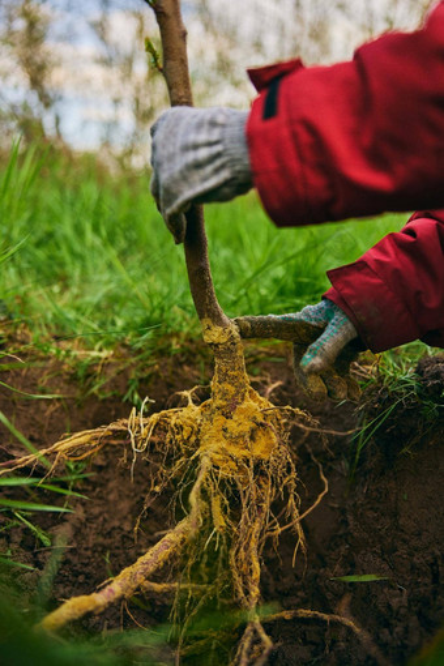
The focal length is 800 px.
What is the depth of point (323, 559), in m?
0.888
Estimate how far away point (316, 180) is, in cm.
62.8
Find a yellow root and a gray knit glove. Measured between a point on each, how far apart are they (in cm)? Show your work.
Yellow root: pixel (122, 580), depth ≈ 73.1 cm
Gray knit glove: pixel (197, 161), depth ≈ 64.5 cm
Gap across the image ≈ 37.2 cm
Depth gap = 73.1 − 64.5 = 8.6 cm
Distance = √(gap across the image² + depth gap²) = √(37.2² + 8.6²) = 38.2 cm
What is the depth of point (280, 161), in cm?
62.8
